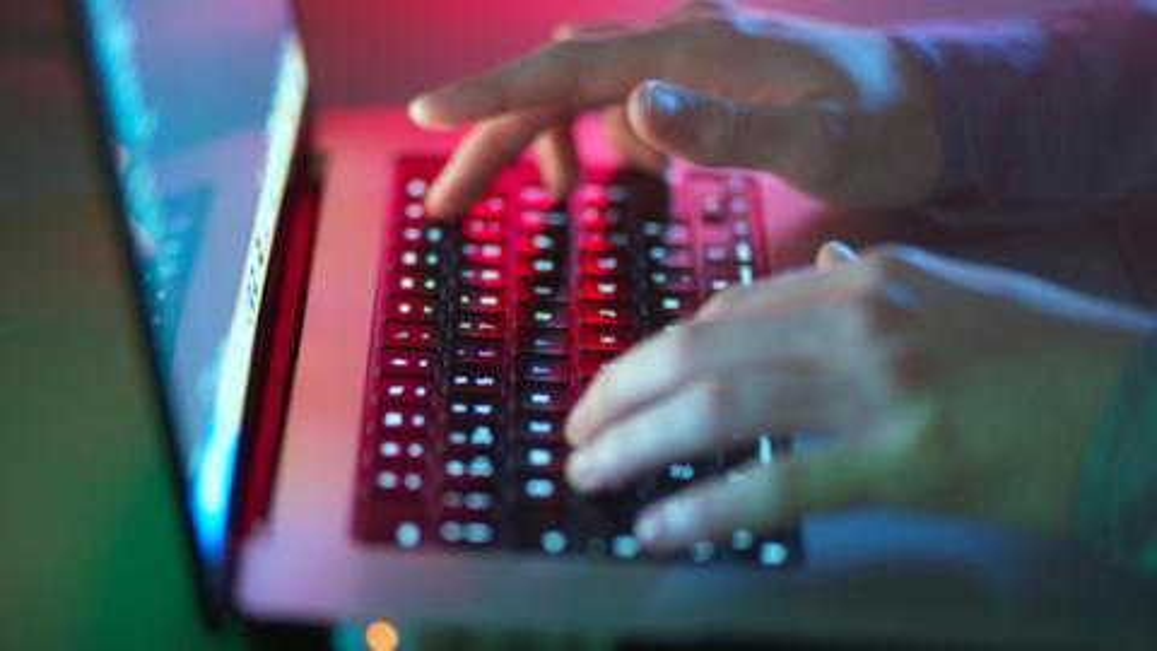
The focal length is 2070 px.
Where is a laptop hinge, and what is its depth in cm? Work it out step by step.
Position in the image: (275, 348)
Edge pixels: (237, 541), (309, 160)
Size in the image = √((309 - 237)² + (541 - 160)²) = 388 px
Real size ≈ 20.0 cm
Distance from the camera = focal length × real size / size in the image = 2070 × 20.0 / 388 = 106.7 cm
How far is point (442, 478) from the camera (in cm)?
99.4
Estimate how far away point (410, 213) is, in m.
1.130
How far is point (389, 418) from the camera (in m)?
1.022
